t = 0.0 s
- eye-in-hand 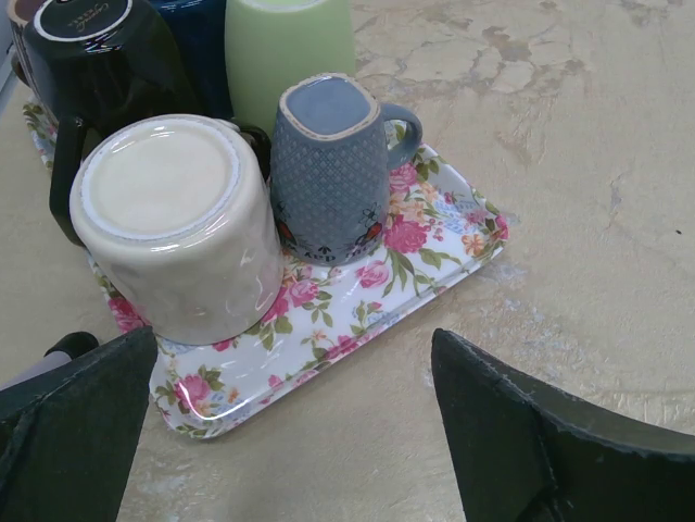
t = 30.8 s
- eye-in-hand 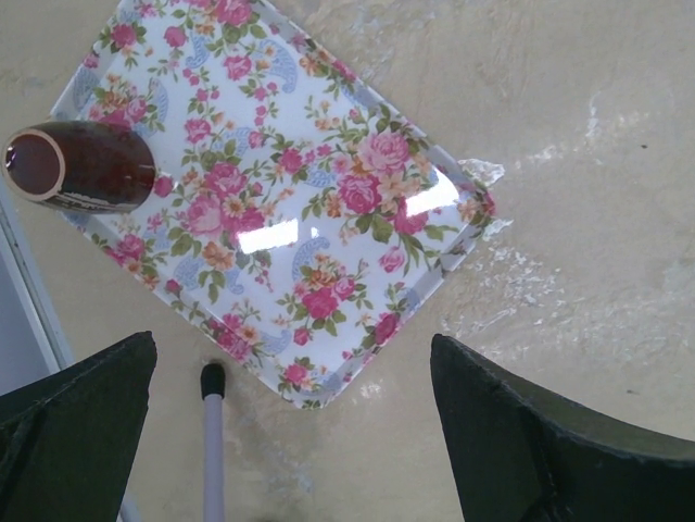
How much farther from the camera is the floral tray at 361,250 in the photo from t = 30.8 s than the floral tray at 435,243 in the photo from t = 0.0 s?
68 mm

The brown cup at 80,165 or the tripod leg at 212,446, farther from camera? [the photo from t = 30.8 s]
The tripod leg

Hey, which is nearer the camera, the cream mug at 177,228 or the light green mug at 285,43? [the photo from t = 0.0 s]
The cream mug

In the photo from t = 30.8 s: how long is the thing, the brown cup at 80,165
98 mm

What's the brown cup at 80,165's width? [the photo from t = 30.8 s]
59 mm

